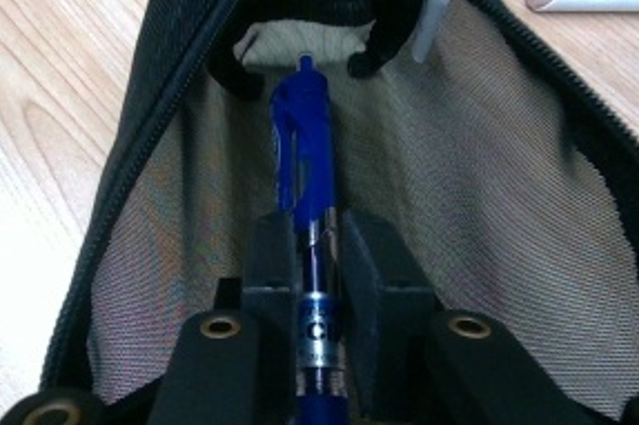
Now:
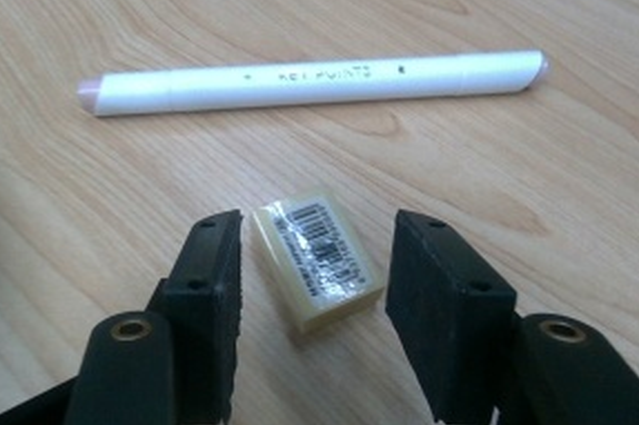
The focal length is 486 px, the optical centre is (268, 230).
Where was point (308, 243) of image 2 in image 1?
out of view
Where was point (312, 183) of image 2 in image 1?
out of view
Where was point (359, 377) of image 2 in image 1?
out of view
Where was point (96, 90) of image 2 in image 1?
out of view
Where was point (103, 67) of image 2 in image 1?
out of view
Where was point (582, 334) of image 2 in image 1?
on the gripper
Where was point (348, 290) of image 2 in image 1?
out of view
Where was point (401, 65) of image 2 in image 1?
out of view
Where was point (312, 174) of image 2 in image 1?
out of view
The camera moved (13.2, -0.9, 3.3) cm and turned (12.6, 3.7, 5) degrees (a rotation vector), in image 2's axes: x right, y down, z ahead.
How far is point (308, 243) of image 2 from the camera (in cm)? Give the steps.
Same point in image 1: out of view, so can't triangulate
Depth ≈ 11.9 cm
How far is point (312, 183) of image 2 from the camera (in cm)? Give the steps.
Same point in image 1: out of view, so can't triangulate
Depth ≈ 14.3 cm
